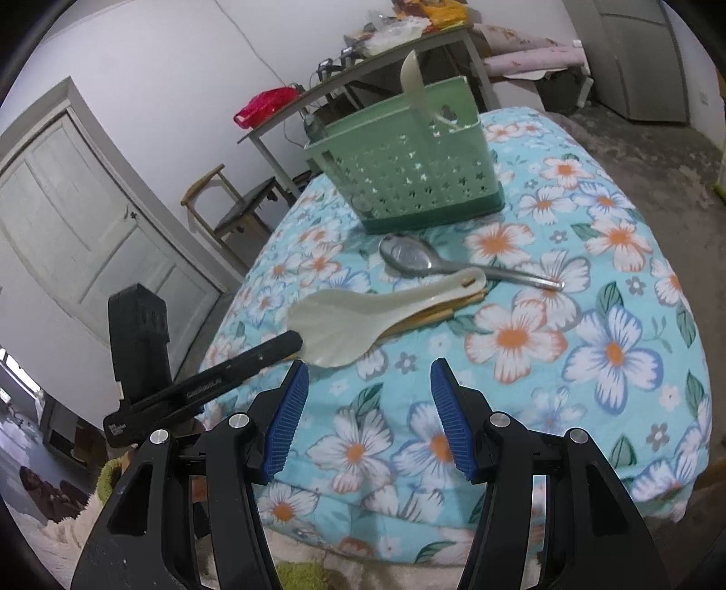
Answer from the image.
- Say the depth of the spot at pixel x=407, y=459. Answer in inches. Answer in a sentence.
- The spot at pixel x=407, y=459 sits 6.3in from the camera.
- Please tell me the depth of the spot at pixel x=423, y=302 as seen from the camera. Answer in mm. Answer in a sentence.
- From where the picture was taken, the spot at pixel x=423, y=302 is about 223mm away.
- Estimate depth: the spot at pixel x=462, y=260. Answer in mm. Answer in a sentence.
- The spot at pixel x=462, y=260 appears at a camera distance of 245mm.
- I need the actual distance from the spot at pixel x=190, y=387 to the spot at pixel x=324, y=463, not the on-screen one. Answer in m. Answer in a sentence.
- The estimated distance from the spot at pixel x=324, y=463 to the spot at pixel x=190, y=387 is 0.112m.
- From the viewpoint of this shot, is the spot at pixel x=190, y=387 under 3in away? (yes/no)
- no
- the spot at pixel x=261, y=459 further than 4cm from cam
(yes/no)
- yes
